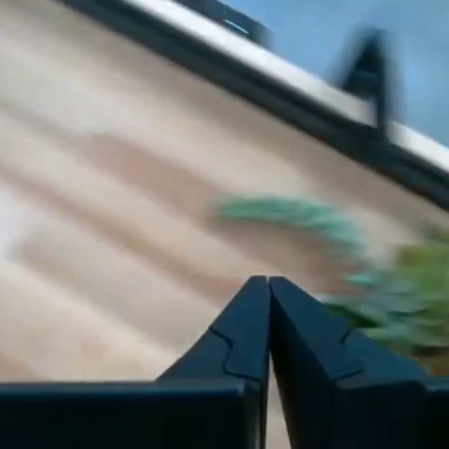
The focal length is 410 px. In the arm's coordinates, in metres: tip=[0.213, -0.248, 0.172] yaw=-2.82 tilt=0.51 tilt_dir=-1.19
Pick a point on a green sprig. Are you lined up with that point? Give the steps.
Green sprig: pixel (416, 291)
Going straight down, the gripper lands at: (256, 285)
Offset right in the picture ≈ 0.090 m
Offset up in the picture ≈ -0.003 m
Picture right, in the arm's axes = (cos(yaw), sin(yaw)) = (cos(-2.82), sin(-2.82)) = (-0.949, -0.316)
Picture up, in the arm's axes = (-sin(yaw), cos(yaw)) = (0.316, -0.949)
Move = offset right * picture right + offset up * picture up = 0.090 * (-0.949, -0.316) + (-0.003) * (0.316, -0.949) = (-0.086, -0.026) m
Goal = tip + move = (0.213, -0.248) + (-0.086, -0.026) = (0.127, -0.274) m
Length of the move = sqrt((-0.086)^2 + (-0.026)^2) = 0.090 m
Lined up (within 0.02 m)? 0.090 >= 0.02, so no
